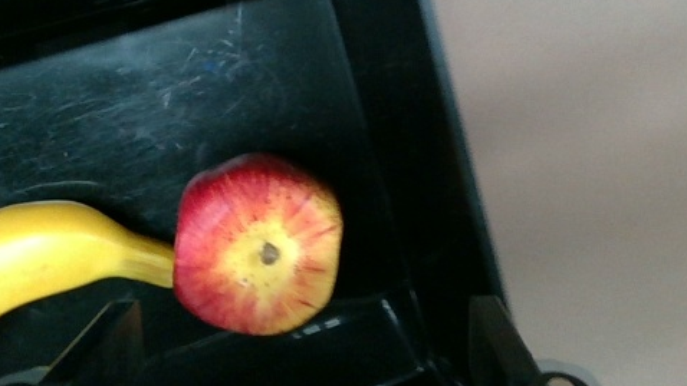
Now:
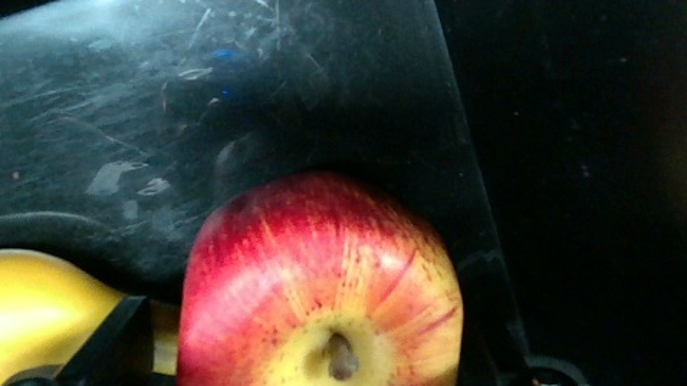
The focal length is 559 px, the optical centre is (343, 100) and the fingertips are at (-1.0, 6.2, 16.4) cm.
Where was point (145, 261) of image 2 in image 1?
[149, 213]
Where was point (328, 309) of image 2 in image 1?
[260, 222]
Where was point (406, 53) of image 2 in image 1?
[325, 78]
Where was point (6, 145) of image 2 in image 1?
[60, 134]
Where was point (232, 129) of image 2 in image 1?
[209, 126]
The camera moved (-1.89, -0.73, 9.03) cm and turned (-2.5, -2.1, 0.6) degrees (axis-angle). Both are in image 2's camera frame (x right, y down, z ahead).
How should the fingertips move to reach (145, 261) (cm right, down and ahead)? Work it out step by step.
In image 1: (149, 213)
Lens distortion: small
Without the rotation = (149, 213) rotated by (2.5, 2.1, -0.6) degrees = (174, 189)
Parallax in y = 189 - 261 = -72 px
Pixels from centre = 189 - 100 = 89 px
Depth = (focal length · move down - pixels from centre · move ahead) / parallax = (559 · (-0.73) - 89 · 9.03) / (-72) = (-408.07 - 803.67) / (-72) = -1211.74 / (-72) = 16.8 cm
Right of the camera = (x - centre x) · depth / focal length = (145 - 343) · 16.8 / 559 = -6.0 cm
Down from the camera = (y - centre y) · depth / focal length = (261 - 100) · 16.8 / 559 = 4.8 cm
Offset = (right, down, depth) - fingertips = (-6.0, 4.8, 16.8) - (-1.0, 6.2, 16.4) = (-5.0, -1.4, 0.4) cm
Would closing now pinch that exact spot? maybe
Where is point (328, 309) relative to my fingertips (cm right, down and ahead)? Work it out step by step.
In image 1: (260, 222)
Lens distortion: small
Without the rotation = (260, 222) rotated by (2.5, 2.1, -0.6) degrees = (283, 197)
Parallax in y = 197 - 309 = -112 px
Pixels from centre = 197 - 100 = 97 px
Depth = (focal length · move down - pixels from centre · move ahead) / parallax = (559 · (-0.73) - 97 · 9.03) / (-112) = (-408.07 - 875.91) / (-112) = -1283.98 / (-112) = 11.5 cm
Right of the camera = (x - centre x) · depth / focal length = (328 - 343) · 11.5 / 559 = -0.3 cm
Down from the camera = (y - centre y) · depth / focal length = (309 - 100) · 11.5 / 559 = 4.3 cm
Offset = (right, down, depth) - fingertips = (-0.3, 4.3, 11.5) - (-1.0, 6.2, 16.4) = (0.7, -1.9, -4.9) cm
Would closing now pinch that exact spot? no
